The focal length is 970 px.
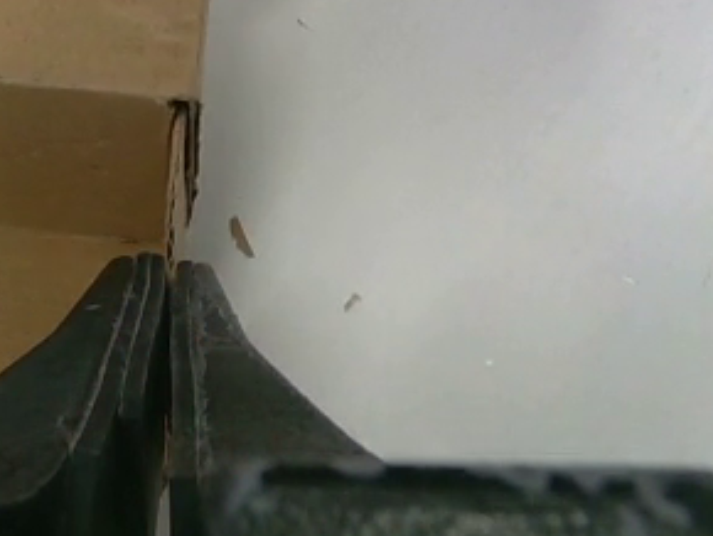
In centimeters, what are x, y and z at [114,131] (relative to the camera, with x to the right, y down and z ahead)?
(-3.7, -2.1, 14.3)

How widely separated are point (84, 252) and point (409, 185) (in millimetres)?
69

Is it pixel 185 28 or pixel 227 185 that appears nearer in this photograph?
pixel 185 28

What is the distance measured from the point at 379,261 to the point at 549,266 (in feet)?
0.114

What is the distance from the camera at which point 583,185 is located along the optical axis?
21.2cm

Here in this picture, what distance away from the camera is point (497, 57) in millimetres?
218

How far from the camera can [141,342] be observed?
4.16 inches

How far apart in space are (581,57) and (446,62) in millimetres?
31

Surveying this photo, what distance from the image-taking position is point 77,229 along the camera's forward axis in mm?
174

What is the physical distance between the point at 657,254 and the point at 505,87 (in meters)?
0.047

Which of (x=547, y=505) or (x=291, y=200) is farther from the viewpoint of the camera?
(x=291, y=200)

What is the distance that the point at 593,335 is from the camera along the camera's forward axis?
0.202 metres

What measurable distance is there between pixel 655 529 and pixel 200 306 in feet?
0.286

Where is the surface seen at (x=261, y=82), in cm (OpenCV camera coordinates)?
(-2.1, -4.0, 20.5)

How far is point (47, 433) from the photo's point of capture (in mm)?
78

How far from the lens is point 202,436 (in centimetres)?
8.1

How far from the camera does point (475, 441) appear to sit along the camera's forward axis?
19.1 cm

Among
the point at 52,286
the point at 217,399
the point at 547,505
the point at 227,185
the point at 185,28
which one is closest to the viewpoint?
the point at 547,505

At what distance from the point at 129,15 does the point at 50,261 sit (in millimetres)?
57

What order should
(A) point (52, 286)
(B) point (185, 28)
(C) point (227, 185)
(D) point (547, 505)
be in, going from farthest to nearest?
(C) point (227, 185), (A) point (52, 286), (B) point (185, 28), (D) point (547, 505)

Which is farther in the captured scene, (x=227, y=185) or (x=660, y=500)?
(x=227, y=185)

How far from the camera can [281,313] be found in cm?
19.1

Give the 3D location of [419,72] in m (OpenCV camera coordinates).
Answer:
(0.013, -0.043, 0.213)
